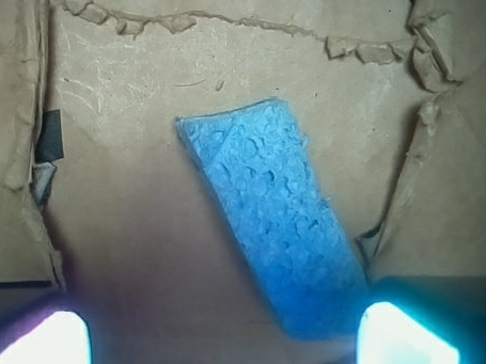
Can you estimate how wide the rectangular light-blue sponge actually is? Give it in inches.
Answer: about 0.9 inches
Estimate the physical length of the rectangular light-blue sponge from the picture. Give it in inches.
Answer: about 2.5 inches
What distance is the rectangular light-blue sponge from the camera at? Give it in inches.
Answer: about 3.3 inches
